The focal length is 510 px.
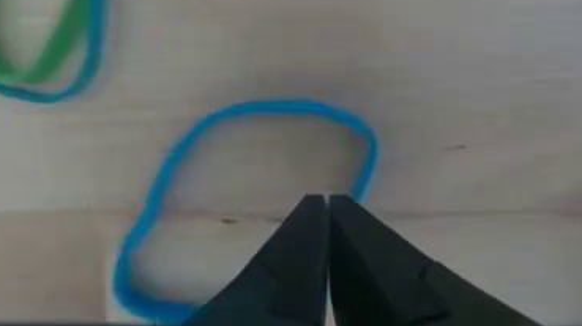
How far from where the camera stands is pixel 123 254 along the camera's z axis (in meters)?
0.122

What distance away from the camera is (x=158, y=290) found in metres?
0.125

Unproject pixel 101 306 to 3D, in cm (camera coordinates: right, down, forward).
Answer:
(-4.6, 3.5, 12.6)

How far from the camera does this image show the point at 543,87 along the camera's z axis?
0.112 metres

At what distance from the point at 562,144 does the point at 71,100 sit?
0.110 meters

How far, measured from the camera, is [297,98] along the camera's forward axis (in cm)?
11.4

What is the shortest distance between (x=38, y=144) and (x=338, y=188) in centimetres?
7.0

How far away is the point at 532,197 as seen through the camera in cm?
11.7

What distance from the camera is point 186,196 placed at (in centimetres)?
11.9

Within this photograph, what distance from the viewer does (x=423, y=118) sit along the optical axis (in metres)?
0.114

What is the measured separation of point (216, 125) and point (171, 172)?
1.5cm

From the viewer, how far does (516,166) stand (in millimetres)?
116

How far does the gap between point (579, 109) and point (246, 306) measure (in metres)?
0.090

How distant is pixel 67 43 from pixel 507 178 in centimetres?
10.3

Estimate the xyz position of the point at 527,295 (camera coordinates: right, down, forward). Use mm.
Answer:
(55, 31, 122)

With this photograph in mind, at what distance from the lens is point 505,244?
120 mm

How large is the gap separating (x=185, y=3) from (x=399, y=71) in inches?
1.92

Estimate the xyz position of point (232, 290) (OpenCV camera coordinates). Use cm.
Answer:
(-0.7, 1.6, 6.6)
